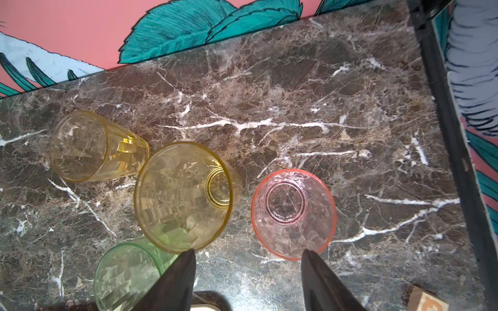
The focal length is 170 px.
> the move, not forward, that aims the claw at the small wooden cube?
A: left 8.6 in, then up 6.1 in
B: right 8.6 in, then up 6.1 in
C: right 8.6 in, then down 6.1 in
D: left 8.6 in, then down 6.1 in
C: right 8.6 in, then down 6.1 in
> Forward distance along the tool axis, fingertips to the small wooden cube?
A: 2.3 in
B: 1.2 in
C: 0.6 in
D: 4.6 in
A: 2.3 in
